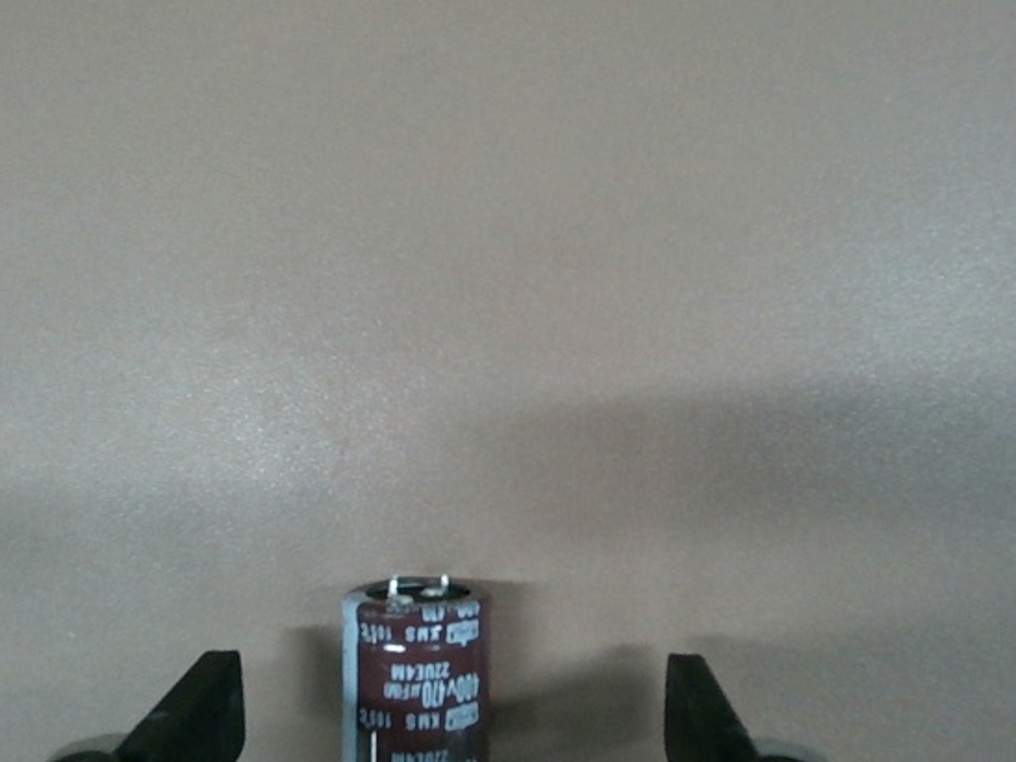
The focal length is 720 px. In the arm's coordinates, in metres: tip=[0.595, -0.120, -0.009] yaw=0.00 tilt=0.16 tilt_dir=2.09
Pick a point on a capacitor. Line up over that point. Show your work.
Capacitor: at (416, 631)
Where the gripper would land: (453, 692)
Offset right in the image: about -0.002 m
Offset up in the image: about 0.021 m
Image right, in the arm's axes = (cos(yaw), sin(yaw)) = (cos(0.00), sin(0.00)) = (1.000, 0.000)
Image up, in the arm's axes = (-sin(yaw), cos(yaw)) = (0.000, 1.000)
Move = offset right * image right + offset up * image up = -0.002 * (1.000, 0.000) + 0.021 * (0.000, 1.000) = (-0.002, 0.021) m
New position = tip + move = (0.595, -0.120) + (-0.002, 0.021) = (0.593, -0.099) m
Distance to move = sqrt((-0.002)^2 + 0.021^2) = 0.021 m
Lined up to begin with (within 0.02 m)? 0.021 >= 0.02, so no
